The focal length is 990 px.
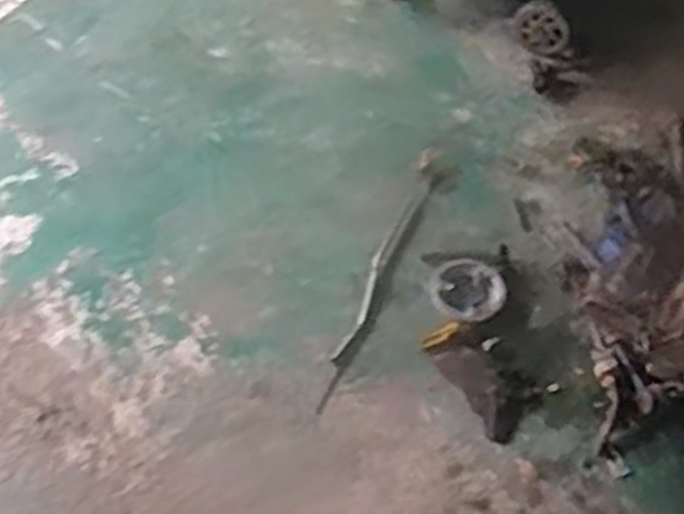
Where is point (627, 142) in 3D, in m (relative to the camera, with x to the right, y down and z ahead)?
(0.513, -0.206, 1.801)

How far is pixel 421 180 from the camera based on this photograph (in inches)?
68.61

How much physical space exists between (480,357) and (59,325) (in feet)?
2.156

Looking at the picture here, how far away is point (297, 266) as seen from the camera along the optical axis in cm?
162.2

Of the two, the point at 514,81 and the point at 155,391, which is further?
the point at 514,81

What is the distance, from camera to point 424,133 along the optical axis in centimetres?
178.6

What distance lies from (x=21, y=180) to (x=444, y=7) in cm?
92.3

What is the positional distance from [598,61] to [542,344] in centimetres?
64.9

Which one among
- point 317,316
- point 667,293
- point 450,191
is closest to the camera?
point 667,293

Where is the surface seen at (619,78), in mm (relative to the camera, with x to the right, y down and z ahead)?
(524, -337, 1894)

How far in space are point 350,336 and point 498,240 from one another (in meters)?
0.323

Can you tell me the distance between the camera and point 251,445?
145.3 cm

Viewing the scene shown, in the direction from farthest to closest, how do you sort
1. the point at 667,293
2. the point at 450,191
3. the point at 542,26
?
1. the point at 542,26
2. the point at 450,191
3. the point at 667,293

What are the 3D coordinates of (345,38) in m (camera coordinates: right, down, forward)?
(0.006, -0.425, 1.935)

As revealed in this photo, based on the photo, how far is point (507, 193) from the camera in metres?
1.733

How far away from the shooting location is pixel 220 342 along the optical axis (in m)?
1.516

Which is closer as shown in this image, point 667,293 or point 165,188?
point 667,293

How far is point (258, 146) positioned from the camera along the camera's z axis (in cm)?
177.5

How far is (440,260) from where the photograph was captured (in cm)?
163.8

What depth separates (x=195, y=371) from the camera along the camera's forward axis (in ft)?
4.881

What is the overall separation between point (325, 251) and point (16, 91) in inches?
25.05

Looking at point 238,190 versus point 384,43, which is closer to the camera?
point 238,190

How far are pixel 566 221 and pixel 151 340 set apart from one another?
2.402 ft
